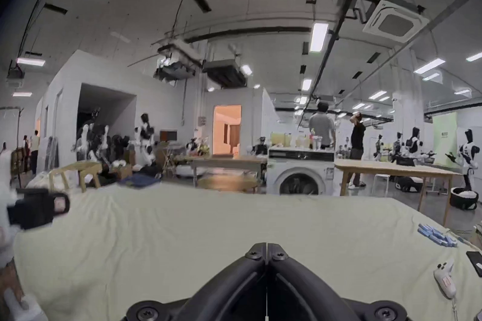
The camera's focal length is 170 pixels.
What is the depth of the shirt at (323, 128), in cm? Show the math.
True size ≈ 51.1 cm
Endpoints: (313, 114), (330, 137)
Apparent size = √((330 − 313)² + (137 − 114)²) = 29 px
Distance from the camera = focal length × true size ÷ apparent size = 170 × 51.1 ÷ 29 = 299.6 cm
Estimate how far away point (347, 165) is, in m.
1.40
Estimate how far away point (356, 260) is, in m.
0.39
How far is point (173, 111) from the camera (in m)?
5.49
